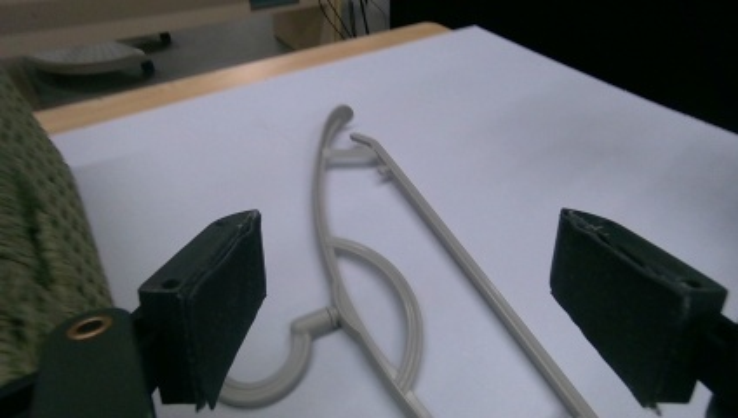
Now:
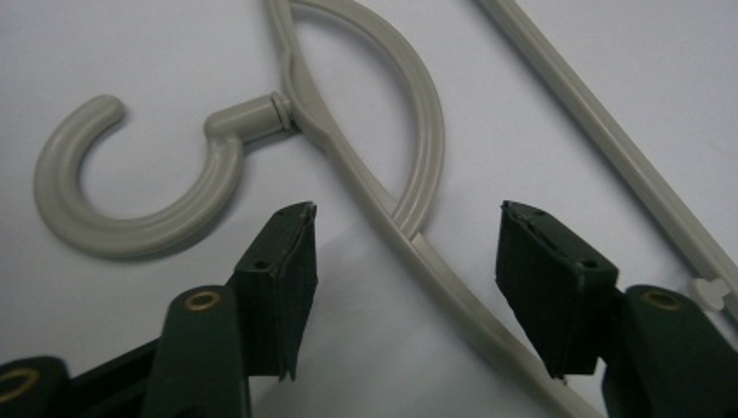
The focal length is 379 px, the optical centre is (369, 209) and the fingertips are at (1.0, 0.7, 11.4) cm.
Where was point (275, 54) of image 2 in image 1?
[328, 283]
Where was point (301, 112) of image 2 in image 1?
[343, 316]
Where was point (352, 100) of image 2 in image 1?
[370, 307]
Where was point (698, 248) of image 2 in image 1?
[569, 397]
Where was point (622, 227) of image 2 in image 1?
[529, 384]
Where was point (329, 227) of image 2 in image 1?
[360, 394]
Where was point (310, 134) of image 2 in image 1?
[348, 330]
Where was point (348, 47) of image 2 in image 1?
[367, 275]
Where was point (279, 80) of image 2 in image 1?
[330, 299]
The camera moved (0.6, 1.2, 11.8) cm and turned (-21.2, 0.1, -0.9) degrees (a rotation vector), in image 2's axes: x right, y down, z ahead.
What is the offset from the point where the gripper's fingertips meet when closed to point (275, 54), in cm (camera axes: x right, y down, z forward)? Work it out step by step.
In image 1: (328, 283)
Lens distortion: small
Corrected for the turn = (328, 283) rotated by (21.2, -0.1, 0.9) degrees = (327, 140)
Shift in y = 140 - 54 = 86 px
Pixels from centre = 140 - 209 = -69 px
Depth = (focal length · move down - pixels from centre · move ahead) / shift = (379 · 1.2 - (-69) · 11.8) / 86 = (454.8 - (-814.2)) / 86 = 1269 / 86 = 14.8 cm
Right of the camera = (x - centre x) · depth / focal length = (275 - 369) · 14.8 / 379 = -3.7 cm
Down from the camera = (y - centre y) · depth / focal length = (54 - 209) · 14.8 / 379 = -6.1 cm
From the fingertips = (right, down, depth) - fingertips = (-3.7, -6.1, 14.8) - (1.0, 0.7, 11.4) = (-4.7, -6.8, 3.4) cm
Between the fingers? no
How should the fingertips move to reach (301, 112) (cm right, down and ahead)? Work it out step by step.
In image 1: (343, 316)
Lens distortion: small
Corrected for the turn = (343, 316) rotated by (21.2, -0.1, 0.9) degrees = (343, 173)
Shift in y = 173 - 112 = 61 px
Pixels from centre = 173 - 209 = -36 px
Depth = (focal length · move down - pixels from centre · move ahead) / shift = (379 · 1.2 - (-36) · 11.8) / 61 = (454.8 - (-424.8)) / 61 = 879.6 / 61 = 14.4 cm
Right of the camera = (x - centre x) · depth / focal length = (301 - 369) · 14.4 / 379 = -2.6 cm
Down from the camera = (y - centre y) · depth / focal length = (112 - 209) · 14.4 / 379 = -3.7 cm
From the fingertips = (right, down, depth) - fingertips = (-2.6, -3.7, 14.4) - (1.0, 0.7, 11.4) = (-3.6, -4.4, 3.0) cm
Between the fingers? no
